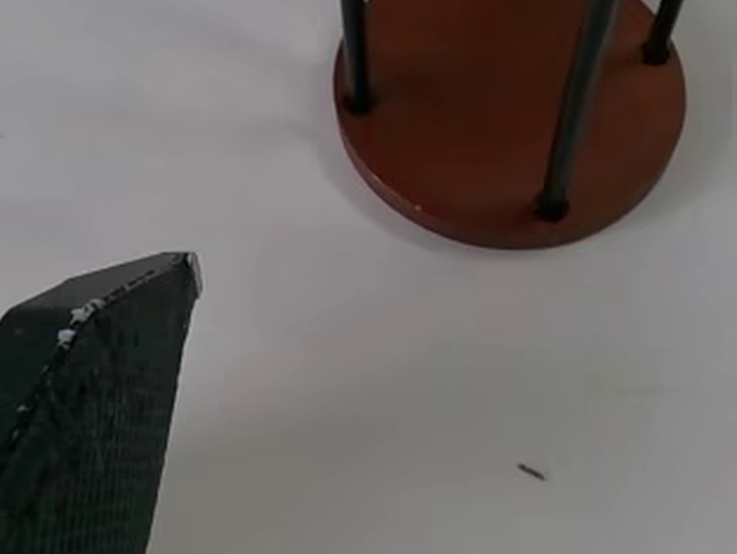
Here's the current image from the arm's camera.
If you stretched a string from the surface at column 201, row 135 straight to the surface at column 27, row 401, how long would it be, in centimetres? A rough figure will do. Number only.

21

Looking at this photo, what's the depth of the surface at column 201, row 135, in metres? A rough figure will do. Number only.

0.27

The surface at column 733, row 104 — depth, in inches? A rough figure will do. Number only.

10

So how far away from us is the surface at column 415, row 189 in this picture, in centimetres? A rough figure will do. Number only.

25

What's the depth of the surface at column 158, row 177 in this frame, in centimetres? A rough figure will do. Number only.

26

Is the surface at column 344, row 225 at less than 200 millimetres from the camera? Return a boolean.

false

